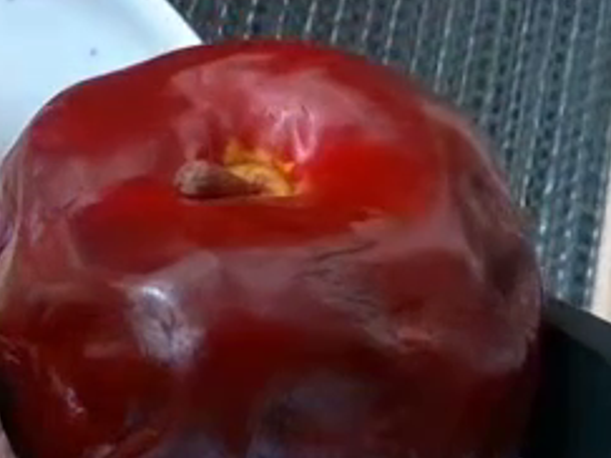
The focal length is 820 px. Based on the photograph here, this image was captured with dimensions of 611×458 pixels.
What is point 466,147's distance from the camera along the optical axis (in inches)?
3.59

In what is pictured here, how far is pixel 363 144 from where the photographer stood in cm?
8.6

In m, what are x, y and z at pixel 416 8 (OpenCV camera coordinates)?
(0.028, -0.058, 0.216)

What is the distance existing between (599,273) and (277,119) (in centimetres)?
16.2

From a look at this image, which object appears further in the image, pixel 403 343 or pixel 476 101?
pixel 476 101

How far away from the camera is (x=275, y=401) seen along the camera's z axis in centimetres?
7.3

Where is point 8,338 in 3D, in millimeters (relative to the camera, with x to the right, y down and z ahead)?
(-30, 11, 79)

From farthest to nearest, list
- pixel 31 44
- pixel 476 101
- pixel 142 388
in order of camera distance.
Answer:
pixel 476 101, pixel 31 44, pixel 142 388

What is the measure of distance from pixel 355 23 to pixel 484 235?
0.135 m

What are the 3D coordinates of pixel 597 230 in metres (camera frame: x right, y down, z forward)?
(0.076, 0.000, 0.229)

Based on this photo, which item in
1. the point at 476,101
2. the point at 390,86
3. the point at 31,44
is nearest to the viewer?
the point at 390,86

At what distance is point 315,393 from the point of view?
74mm

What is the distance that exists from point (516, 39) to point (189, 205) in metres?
0.170

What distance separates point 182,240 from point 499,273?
3.3 cm

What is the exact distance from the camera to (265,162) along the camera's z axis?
87 millimetres

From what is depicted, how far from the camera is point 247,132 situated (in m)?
0.088

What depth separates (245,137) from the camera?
8.8 centimetres

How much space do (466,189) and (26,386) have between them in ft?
0.159

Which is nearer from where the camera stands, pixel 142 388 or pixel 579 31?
pixel 142 388

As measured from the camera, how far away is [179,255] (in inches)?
2.87

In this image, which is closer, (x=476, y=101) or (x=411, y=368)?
(x=411, y=368)

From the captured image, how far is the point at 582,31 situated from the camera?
9.19 inches

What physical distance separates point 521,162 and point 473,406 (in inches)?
5.92
